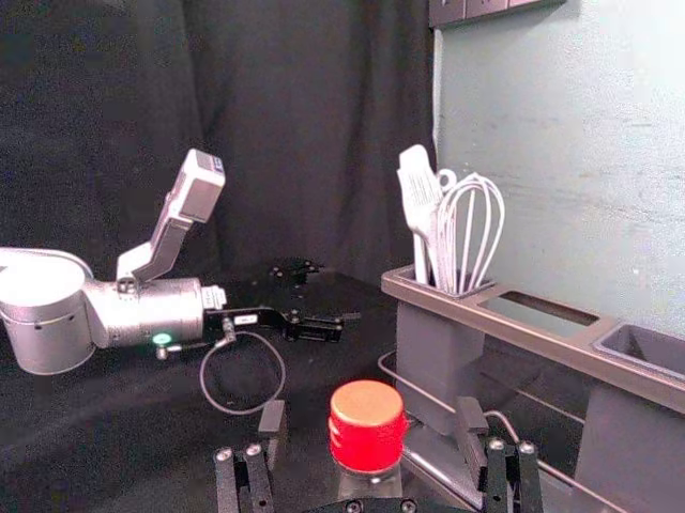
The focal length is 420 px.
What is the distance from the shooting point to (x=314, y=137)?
0.832 m

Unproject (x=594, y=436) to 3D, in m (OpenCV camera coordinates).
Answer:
(0.142, 0.101, 0.235)

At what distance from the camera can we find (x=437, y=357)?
315 mm

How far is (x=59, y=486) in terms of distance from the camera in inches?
13.69

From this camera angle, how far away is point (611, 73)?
659 millimetres

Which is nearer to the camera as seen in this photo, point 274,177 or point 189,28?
point 189,28

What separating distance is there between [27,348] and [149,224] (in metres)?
0.449

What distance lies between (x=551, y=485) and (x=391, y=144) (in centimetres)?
71.0

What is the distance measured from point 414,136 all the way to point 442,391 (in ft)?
2.237

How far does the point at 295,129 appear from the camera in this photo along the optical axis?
81.4cm

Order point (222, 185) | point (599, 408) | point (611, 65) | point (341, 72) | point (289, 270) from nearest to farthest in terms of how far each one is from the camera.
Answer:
point (599, 408) < point (222, 185) < point (289, 270) < point (611, 65) < point (341, 72)

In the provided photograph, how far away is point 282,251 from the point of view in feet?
2.875

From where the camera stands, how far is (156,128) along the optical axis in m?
0.692

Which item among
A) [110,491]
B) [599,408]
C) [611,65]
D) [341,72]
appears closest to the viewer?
[599,408]

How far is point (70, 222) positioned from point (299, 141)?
42.2 cm

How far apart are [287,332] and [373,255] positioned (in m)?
0.597

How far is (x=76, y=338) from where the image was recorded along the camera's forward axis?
1.097ft

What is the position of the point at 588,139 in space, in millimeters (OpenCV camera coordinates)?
(415, -199, 703)

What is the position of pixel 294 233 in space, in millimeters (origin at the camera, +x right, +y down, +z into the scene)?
(-97, -50, 877)

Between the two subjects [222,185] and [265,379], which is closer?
[222,185]

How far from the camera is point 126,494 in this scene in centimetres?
33.6

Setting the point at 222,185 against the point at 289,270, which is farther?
the point at 289,270

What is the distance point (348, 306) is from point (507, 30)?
0.581 m
